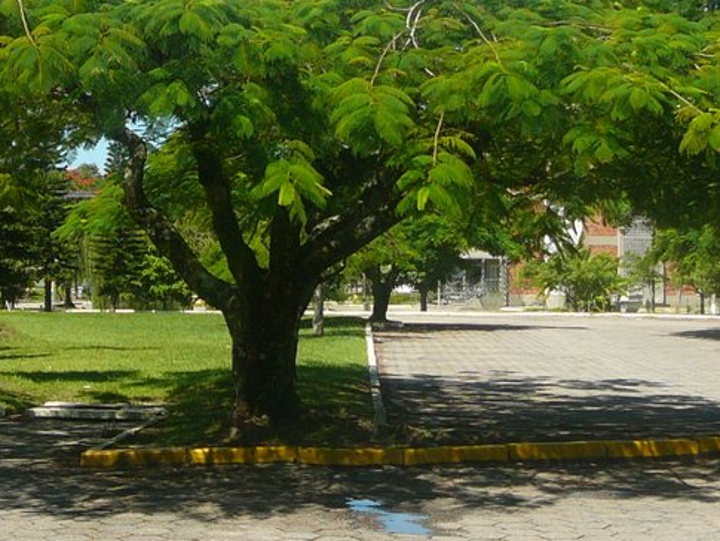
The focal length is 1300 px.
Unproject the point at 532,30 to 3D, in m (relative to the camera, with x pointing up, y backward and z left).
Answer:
(2.00, -10.85, -1.44)

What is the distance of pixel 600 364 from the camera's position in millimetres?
30097

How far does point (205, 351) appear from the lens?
102 ft

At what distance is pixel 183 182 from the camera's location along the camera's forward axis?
16354 mm

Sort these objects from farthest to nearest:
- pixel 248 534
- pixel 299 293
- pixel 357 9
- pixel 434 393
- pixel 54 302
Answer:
pixel 54 302
pixel 434 393
pixel 299 293
pixel 357 9
pixel 248 534

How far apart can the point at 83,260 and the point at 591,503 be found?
50827 millimetres

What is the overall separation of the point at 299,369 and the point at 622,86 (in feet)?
51.5

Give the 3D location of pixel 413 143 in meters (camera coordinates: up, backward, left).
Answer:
(1.05, -10.70, -0.44)

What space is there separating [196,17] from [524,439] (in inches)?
290

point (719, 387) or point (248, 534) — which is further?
point (719, 387)

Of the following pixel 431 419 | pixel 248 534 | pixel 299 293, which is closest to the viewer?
pixel 248 534

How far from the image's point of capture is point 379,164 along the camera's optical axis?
1339cm

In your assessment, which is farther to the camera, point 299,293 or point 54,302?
point 54,302

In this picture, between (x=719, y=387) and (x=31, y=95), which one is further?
(x=719, y=387)

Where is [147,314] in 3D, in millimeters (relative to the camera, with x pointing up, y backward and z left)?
(-1870, -55752, 9105)

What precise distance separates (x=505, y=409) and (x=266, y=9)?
9705 mm

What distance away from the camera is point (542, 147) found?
1299 cm

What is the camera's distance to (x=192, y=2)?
10142 mm

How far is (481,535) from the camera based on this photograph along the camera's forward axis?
9870 mm

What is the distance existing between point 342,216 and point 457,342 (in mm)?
25260

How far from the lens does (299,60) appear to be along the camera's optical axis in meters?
10.5

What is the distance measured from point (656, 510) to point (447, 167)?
3.50 m

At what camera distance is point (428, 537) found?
980 centimetres
